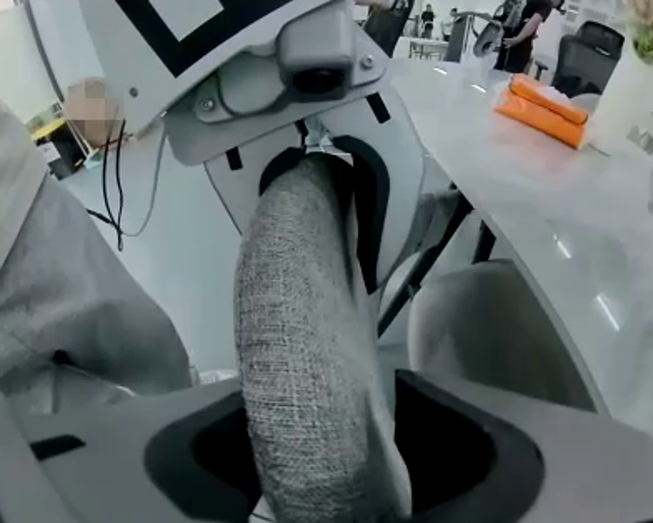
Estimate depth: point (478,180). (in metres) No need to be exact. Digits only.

0.22

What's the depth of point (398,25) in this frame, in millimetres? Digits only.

1148

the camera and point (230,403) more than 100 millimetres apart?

No.

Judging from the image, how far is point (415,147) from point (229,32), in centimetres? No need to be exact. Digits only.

10

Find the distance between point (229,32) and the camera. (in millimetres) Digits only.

67

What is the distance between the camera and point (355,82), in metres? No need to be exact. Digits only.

0.10

